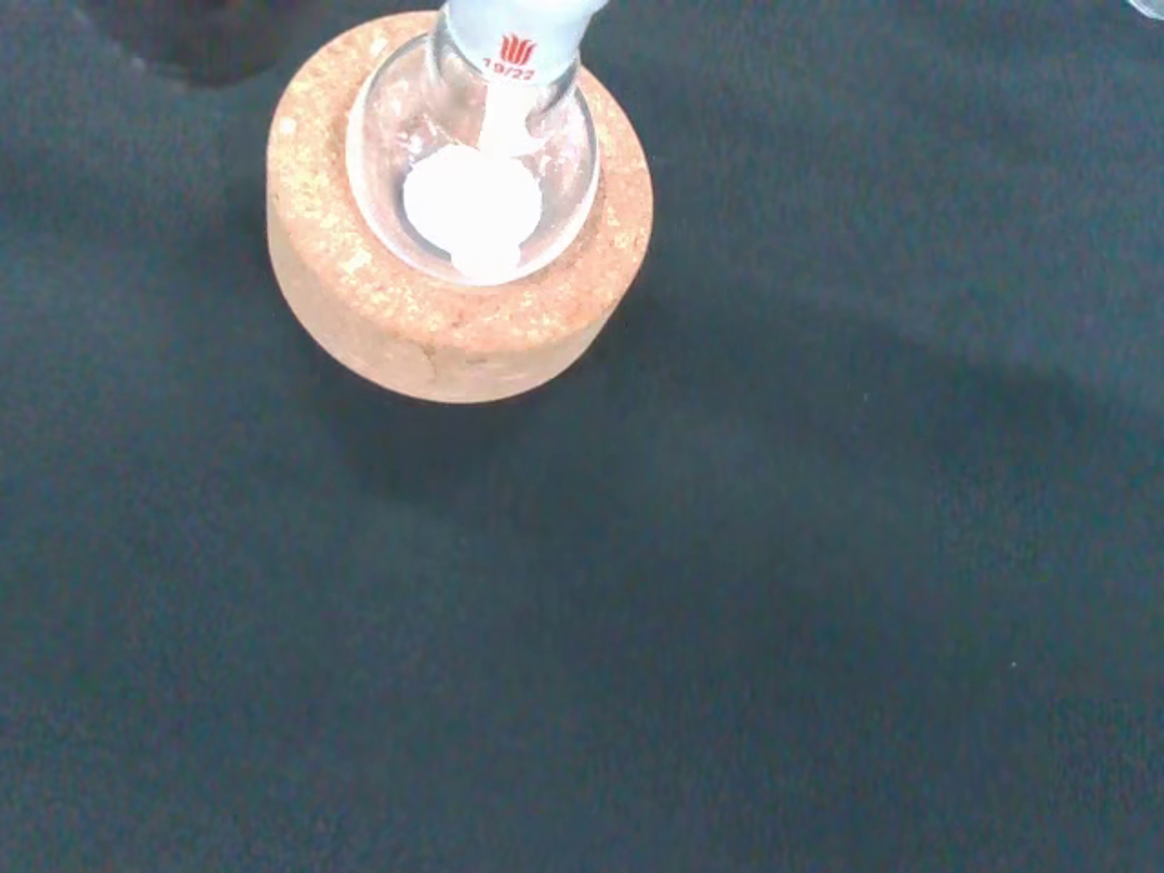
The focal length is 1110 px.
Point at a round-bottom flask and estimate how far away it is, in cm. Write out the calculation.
Position in the image: (470, 155)
Opposite edges: (354, 110), (594, 195)
Size in pixels = √((594 − 354)² + (195 − 110)²) = 255 px
True size ≈ 5.0 cm
Depth = focal length × true size / size in pixels = 1110 × 5.0 / 255 = 21.8 cm
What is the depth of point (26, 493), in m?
0.210
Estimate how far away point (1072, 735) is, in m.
0.256
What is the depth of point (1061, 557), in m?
0.271
